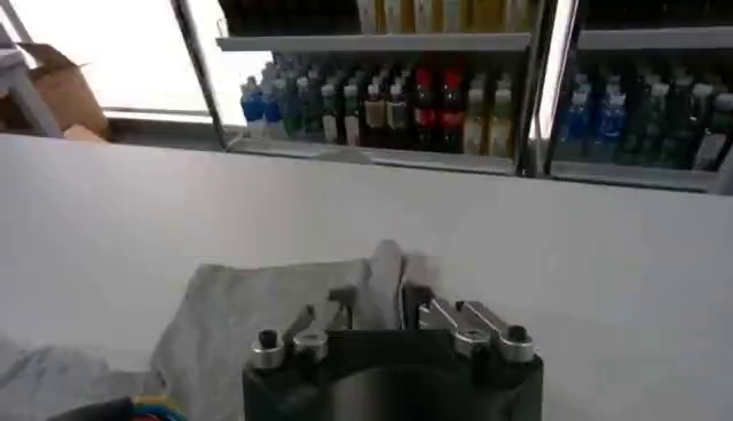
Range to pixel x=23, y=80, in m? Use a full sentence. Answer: The depth of pixel x=23, y=80 is 0.986 metres.
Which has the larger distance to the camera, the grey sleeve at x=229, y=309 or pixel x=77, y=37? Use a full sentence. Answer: Out of the grey sleeve at x=229, y=309 and pixel x=77, y=37, the one further from the camera is pixel x=77, y=37.
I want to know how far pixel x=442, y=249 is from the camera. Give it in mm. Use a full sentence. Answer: The distance between the lens and pixel x=442, y=249 is 255 millimetres.
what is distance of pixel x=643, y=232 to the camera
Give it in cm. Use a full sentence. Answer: The camera sees pixel x=643, y=232 at a depth of 25.1 centimetres.
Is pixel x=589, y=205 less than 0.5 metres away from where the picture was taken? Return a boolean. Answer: true
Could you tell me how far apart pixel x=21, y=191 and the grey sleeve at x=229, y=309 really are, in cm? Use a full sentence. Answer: A straight line from pixel x=21, y=191 to the grey sleeve at x=229, y=309 would be 31.1 centimetres long.
